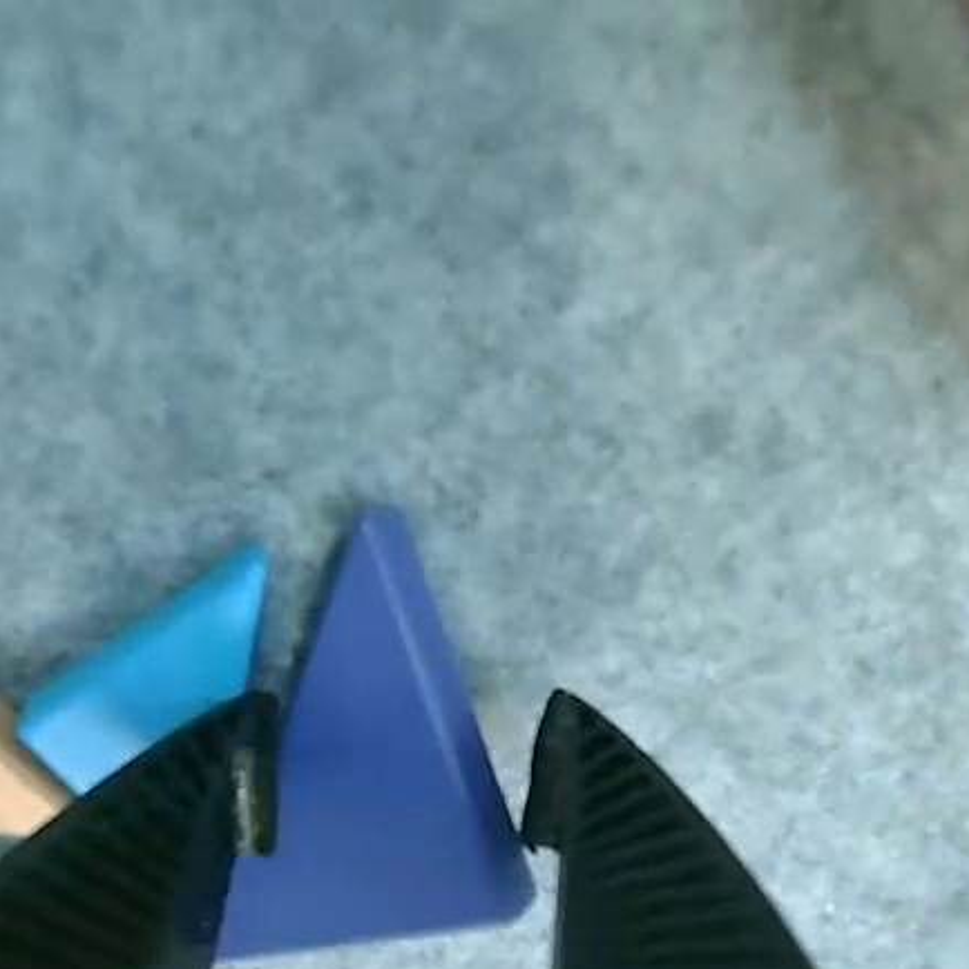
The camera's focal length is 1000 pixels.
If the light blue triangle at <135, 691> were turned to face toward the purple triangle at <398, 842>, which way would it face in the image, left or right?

right

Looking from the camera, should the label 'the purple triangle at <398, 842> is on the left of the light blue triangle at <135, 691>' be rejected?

yes

